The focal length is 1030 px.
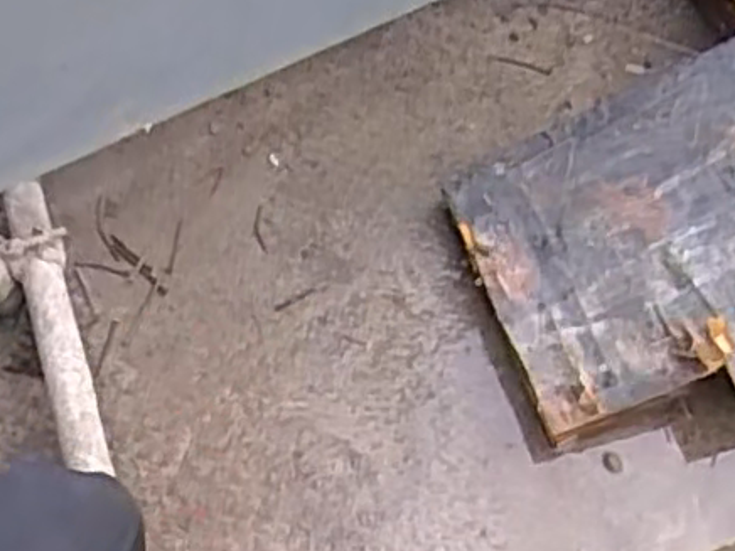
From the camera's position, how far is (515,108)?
1414 mm

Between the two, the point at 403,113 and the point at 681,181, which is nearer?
the point at 681,181

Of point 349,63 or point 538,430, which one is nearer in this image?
point 538,430

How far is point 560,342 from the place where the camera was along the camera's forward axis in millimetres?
1200

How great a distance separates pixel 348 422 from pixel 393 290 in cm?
18.0

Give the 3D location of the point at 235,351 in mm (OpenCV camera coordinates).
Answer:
(-164, 94, 1278)

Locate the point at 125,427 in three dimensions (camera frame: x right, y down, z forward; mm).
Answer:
(-290, 182, 1234)

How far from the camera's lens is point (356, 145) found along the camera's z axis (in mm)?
1399

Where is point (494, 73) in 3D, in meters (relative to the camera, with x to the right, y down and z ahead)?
(0.175, -0.279, 1.418)

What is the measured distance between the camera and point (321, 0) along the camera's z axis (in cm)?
118.9

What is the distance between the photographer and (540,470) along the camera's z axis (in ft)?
3.968

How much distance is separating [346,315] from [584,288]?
0.293 meters

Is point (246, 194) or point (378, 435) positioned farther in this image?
point (246, 194)

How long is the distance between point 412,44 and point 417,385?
492 millimetres

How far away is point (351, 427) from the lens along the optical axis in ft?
4.013

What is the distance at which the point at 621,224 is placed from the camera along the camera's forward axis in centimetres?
121.7

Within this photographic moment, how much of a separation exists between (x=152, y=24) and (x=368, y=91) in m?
0.450

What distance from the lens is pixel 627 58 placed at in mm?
1420

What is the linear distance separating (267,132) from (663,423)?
2.082 ft

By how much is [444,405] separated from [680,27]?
618mm

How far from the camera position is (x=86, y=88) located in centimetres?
108.5
